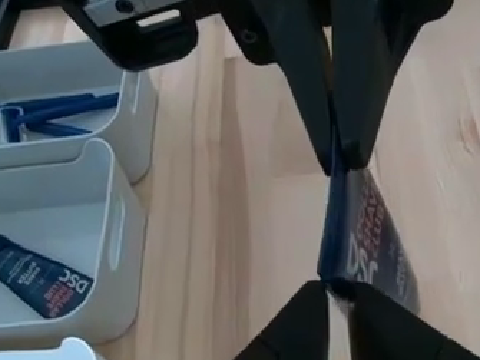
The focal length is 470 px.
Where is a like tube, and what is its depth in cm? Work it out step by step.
Position in the image: (36, 274)
Edges: (18, 297), (40, 254)
Apparent size = sqrt((40 - 18)**2 + (297 - 254)**2) = 48 px
True size ~ 3.7 cm
Depth = focal length * true size / apparent size = 470 * 3.7 / 48 = 36.2 cm
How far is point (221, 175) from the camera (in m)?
0.41
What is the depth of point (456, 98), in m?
0.43
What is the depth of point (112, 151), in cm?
33.0
